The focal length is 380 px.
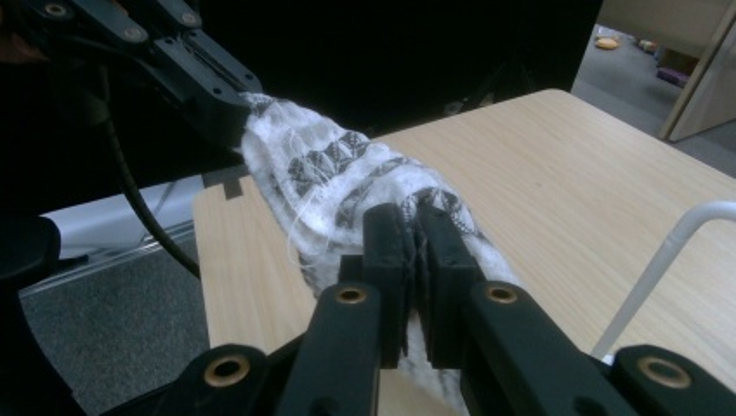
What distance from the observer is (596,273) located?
356mm

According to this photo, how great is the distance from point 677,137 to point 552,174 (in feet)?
4.900

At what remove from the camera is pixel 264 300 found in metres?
0.355

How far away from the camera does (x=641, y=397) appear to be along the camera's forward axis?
0.049m

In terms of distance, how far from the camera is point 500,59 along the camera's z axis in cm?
139.8

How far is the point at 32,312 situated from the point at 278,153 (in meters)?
1.368

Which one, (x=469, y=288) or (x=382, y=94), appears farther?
(x=382, y=94)

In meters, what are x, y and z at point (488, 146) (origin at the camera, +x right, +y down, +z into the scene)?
(0.166, -0.084, 0.515)

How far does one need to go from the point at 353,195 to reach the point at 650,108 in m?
2.104

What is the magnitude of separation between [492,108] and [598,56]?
2.062 m

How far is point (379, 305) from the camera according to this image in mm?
66

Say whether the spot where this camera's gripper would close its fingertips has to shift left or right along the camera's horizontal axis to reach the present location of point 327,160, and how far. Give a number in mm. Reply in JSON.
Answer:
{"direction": "left", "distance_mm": 23}

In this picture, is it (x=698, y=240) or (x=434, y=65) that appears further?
(x=434, y=65)

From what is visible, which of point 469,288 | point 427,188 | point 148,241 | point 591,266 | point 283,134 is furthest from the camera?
point 148,241

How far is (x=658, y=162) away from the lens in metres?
0.469

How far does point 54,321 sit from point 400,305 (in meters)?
1.355

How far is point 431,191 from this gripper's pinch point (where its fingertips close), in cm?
1.6

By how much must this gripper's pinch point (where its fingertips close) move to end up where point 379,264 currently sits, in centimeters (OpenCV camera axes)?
(-0.6, 0.5, -3.6)

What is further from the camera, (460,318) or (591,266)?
(591,266)

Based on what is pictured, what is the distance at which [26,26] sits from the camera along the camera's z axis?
13.3cm

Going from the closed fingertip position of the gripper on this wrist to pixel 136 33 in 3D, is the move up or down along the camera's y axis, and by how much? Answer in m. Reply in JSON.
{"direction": "up", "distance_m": 0.070}

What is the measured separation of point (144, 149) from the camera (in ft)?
3.061

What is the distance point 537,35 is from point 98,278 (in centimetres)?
166.6

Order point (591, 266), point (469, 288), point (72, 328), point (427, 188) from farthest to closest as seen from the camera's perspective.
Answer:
point (72, 328) > point (591, 266) > point (427, 188) > point (469, 288)

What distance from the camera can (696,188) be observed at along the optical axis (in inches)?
16.96

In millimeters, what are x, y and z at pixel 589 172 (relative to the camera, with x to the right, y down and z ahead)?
(273, -43, 462)

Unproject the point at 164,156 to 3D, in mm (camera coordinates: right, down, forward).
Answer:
(-525, -131, 970)
